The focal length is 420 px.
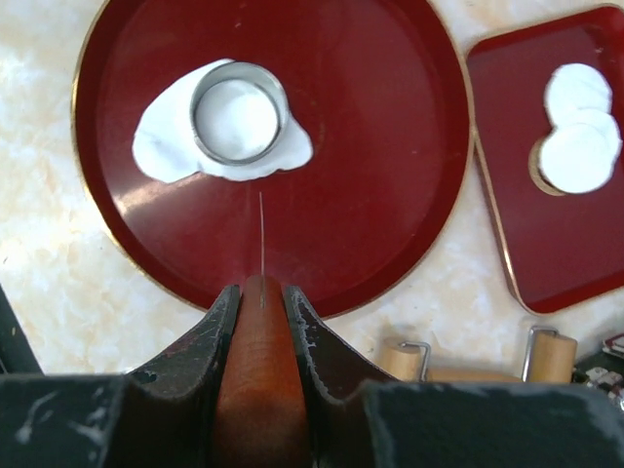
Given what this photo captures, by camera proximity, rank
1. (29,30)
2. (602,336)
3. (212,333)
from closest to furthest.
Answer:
(212,333), (29,30), (602,336)

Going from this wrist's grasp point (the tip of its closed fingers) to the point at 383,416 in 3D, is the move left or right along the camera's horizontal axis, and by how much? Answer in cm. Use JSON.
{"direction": "right", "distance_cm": 2.2}

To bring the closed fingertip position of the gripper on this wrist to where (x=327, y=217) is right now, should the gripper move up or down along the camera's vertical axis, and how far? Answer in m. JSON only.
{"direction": "up", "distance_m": 0.035}

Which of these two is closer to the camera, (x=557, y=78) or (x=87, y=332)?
(x=87, y=332)

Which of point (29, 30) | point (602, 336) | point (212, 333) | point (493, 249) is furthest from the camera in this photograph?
point (602, 336)

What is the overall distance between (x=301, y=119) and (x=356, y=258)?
0.399 feet

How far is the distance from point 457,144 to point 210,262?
0.221m

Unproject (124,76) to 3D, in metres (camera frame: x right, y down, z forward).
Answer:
(-0.142, -0.119, 0.306)

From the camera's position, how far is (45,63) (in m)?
0.298

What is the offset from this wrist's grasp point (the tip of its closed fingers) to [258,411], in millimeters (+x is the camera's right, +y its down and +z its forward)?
(9, 6, -84)

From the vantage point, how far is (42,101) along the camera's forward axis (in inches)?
11.77

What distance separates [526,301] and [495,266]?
4.3 cm

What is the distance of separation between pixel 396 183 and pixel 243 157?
129 mm

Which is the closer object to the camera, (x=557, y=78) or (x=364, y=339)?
(x=364, y=339)

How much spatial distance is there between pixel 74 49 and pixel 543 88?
1.284 ft

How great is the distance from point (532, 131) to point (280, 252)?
248mm

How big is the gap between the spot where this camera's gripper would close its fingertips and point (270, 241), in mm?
190

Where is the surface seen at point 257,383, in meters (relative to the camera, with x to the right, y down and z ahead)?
(-0.009, 0.024, 0.068)

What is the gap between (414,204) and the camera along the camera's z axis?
1.189 feet

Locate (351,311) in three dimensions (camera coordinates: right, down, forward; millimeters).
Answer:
(30, 60, 331)

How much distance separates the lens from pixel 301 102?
0.337 m

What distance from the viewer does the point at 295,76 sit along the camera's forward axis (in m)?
0.336

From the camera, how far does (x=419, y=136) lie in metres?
0.360

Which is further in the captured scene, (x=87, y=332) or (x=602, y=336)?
(x=602, y=336)

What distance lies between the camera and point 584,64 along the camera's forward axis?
0.391 metres

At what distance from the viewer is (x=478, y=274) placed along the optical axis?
0.382m

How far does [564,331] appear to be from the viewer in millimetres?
403
